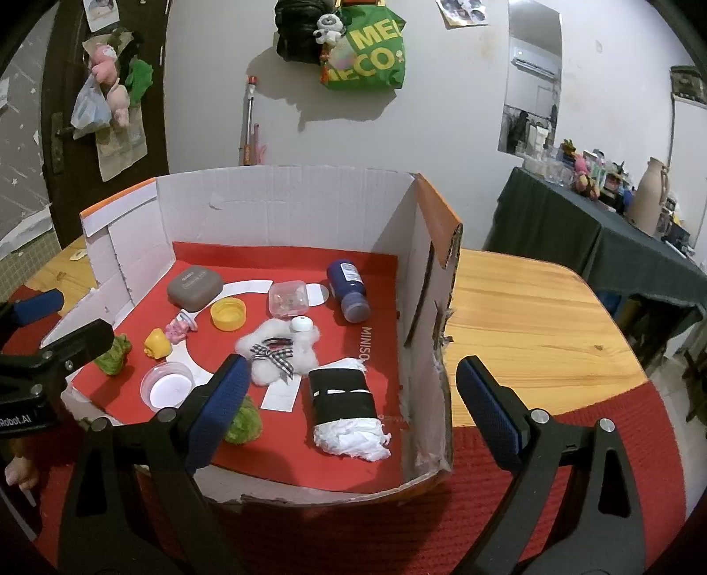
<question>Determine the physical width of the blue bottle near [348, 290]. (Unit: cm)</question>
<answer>2.6 cm.</answer>
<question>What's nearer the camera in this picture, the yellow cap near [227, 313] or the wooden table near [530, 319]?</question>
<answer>The yellow cap.</answer>
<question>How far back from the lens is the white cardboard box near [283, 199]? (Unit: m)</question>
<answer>0.244 m.</answer>
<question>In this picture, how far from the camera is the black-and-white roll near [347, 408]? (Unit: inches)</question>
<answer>5.1 in.</answer>
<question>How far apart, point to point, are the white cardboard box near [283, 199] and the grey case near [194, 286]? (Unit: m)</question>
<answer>0.117 m.</answer>
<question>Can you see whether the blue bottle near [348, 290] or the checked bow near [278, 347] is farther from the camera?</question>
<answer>The blue bottle.</answer>
